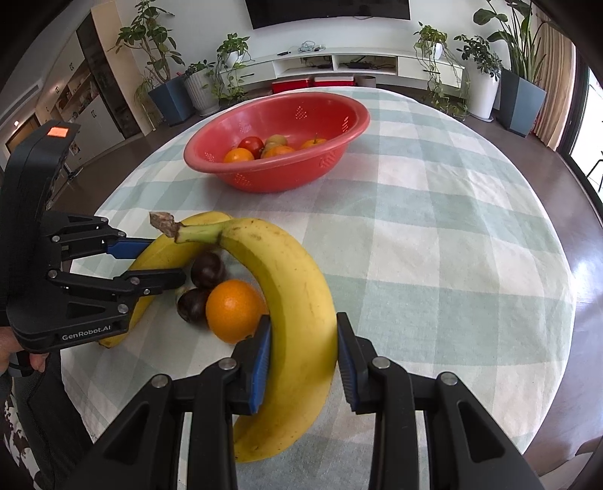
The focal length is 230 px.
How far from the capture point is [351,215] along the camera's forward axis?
0.187 m

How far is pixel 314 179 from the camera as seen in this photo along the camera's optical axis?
0.718 feet

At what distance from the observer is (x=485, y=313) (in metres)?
0.122

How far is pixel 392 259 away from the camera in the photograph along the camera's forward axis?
6.27 inches

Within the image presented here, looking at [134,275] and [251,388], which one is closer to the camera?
[251,388]

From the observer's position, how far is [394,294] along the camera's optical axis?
0.477 feet

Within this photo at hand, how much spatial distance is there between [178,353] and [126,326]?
0.054 meters

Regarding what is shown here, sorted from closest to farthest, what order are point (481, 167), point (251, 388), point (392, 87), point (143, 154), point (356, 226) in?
point (251, 388), point (356, 226), point (481, 167), point (392, 87), point (143, 154)

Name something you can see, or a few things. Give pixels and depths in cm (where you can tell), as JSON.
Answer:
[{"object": "round desk", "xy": [433, 234], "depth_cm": 16.4}, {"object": "orange", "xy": [234, 311], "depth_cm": 12.5}, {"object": "red bowl", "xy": [339, 151]}]

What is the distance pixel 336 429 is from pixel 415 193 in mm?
200

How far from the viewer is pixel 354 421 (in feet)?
0.350

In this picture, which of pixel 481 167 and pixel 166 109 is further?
pixel 166 109

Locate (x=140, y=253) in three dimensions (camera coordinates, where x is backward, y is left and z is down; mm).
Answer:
(-163, 139, -7)

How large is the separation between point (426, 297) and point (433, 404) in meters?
0.091

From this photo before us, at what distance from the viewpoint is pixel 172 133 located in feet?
6.039

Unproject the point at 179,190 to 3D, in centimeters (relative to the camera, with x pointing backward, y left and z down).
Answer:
(-25.9, 16.0, -9.2)

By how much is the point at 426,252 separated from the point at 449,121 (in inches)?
11.65

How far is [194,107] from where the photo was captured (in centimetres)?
193.4
